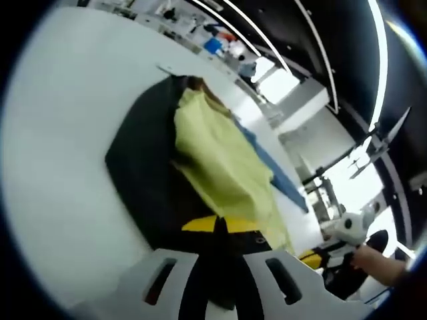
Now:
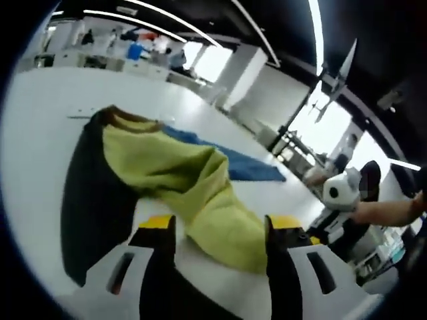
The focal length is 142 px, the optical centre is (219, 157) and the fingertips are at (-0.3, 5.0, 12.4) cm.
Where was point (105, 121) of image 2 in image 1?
[193, 86]
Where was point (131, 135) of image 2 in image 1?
[208, 108]
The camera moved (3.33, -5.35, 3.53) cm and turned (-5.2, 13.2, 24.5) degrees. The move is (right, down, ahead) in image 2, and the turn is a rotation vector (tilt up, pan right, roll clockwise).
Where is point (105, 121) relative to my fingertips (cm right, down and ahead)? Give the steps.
In image 1: (193, 86)
Lens distortion: too large to triangulate
Estimated depth ≈ 18.4 cm
Right of the camera ≈ -19.9 cm
Down from the camera ≈ -6.2 cm
Offset = (right, down, depth) − fingertips = (-19.9, -6.2, 18.4) − (-0.3, 5.0, 12.4) = (-19.6, -11.2, 6.0) cm
Is that point where the fingertips would close? no
